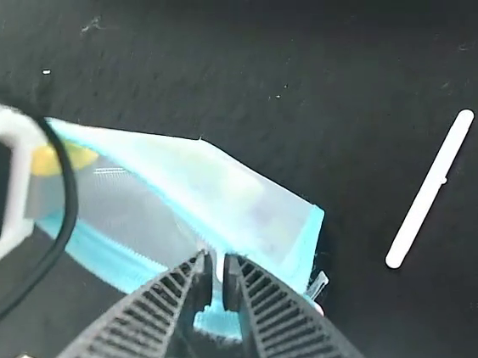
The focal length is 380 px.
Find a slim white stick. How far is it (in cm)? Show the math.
Position in the image: (428, 190)
Endpoints: (390, 268), (470, 110)
Apparent span = √((470 - 390)² + (268 - 110)²) = 177 px
Physical span ≈ 13.9 cm
Depth = focal length · physical span / apparent span = 380 · 13.9 / 177 = 29.8 cm
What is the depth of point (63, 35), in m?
0.379
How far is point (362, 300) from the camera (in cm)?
29.1
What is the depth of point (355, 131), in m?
0.315
